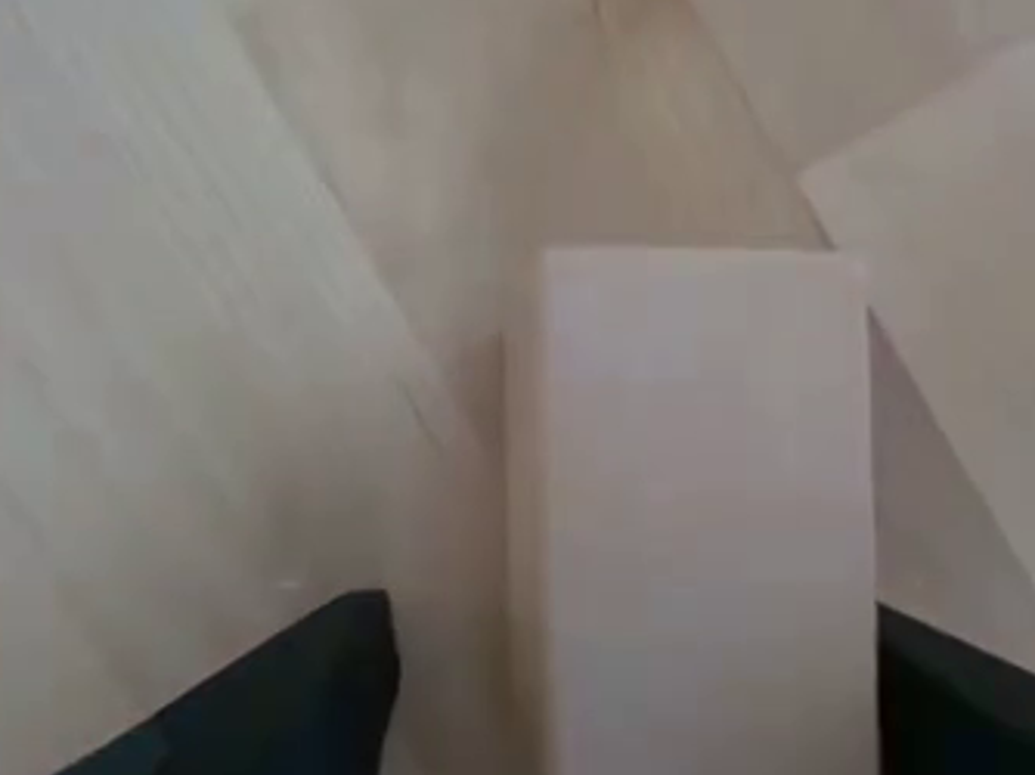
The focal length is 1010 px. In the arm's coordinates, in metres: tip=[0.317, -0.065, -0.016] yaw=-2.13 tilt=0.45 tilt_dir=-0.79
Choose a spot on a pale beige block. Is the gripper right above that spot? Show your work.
Pale beige block: pixel (689, 435)
Where the gripper would land: (590, 656)
Gap right in the picture: about 0.003 m
Gap up in the picture: about 0.020 m
Picture right, in the arm's axes = (cos(yaw), sin(yaw)) = (cos(-2.13), sin(-2.13)) = (-0.531, -0.848)
Picture up, in the arm's axes = (-sin(yaw), cos(yaw)) = (0.848, -0.531)
Move = gap right * picture right + gap up * picture up = 0.003 * (-0.531, -0.848) + 0.020 * (0.848, -0.531) = (0.015, -0.013) m
Goal = tip + move = (0.317, -0.065) + (0.015, -0.013) = (0.332, -0.078) m
Distance to move = sqrt(0.015^2 + (-0.013)^2) = 0.01985 m
Lined up (within 0.02 m)? 0.01985 < 0.02, so yes
